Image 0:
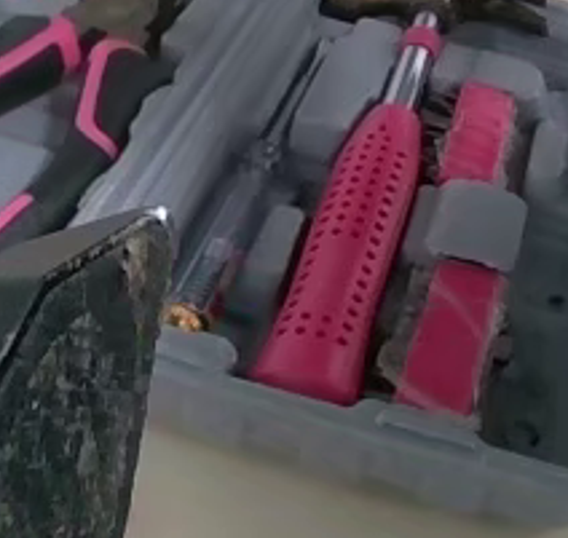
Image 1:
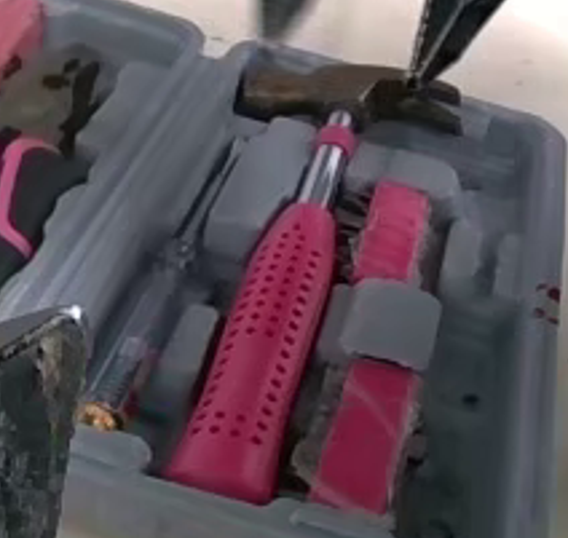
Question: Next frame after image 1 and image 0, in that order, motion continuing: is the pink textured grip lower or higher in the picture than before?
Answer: higher

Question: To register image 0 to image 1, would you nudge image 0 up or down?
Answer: down

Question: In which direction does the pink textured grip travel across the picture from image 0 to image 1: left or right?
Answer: left

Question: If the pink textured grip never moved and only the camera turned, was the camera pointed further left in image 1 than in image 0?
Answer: no

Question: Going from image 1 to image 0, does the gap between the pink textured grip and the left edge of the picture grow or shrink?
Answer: grow

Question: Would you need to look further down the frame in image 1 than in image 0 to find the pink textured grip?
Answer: yes

